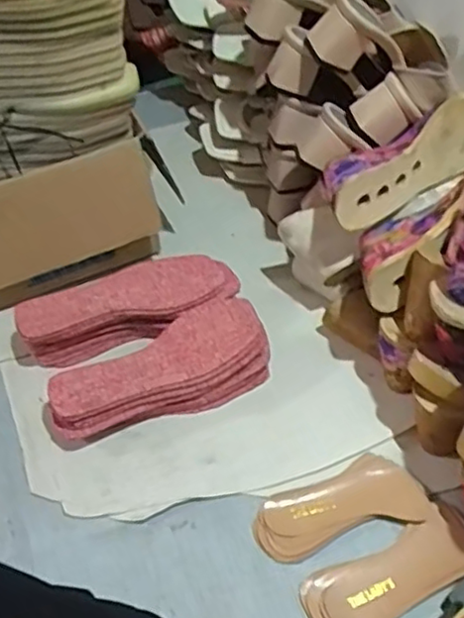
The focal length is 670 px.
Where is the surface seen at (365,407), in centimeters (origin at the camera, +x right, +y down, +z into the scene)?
(14.5, 10.8, 72.6)

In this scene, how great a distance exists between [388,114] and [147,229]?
0.302 m

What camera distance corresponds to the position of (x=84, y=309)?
74.8 cm

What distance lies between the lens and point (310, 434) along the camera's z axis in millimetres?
707

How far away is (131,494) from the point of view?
0.663 metres

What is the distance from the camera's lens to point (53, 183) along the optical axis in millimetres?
734

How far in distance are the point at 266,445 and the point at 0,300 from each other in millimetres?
361

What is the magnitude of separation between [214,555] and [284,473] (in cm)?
11.1

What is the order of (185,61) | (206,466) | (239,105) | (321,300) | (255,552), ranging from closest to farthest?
(255,552) < (206,466) < (321,300) < (239,105) < (185,61)

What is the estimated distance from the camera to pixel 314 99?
799 millimetres

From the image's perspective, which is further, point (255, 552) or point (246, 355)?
point (246, 355)

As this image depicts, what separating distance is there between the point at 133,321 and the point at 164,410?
0.381ft

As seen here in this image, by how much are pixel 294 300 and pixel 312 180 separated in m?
0.153

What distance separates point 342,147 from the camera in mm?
764

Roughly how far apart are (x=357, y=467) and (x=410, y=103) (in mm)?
399

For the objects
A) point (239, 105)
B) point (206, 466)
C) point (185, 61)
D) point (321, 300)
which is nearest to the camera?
point (206, 466)

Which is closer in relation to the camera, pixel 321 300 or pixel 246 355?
pixel 246 355

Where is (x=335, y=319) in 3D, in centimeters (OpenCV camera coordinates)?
(12.0, 1.3, 77.9)

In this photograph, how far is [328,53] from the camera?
73.3cm

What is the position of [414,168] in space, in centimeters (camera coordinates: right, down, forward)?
(19.4, -14.9, 72.7)

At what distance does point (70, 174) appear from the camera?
0.741 m

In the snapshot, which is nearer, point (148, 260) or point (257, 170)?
point (148, 260)

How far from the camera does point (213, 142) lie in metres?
0.958
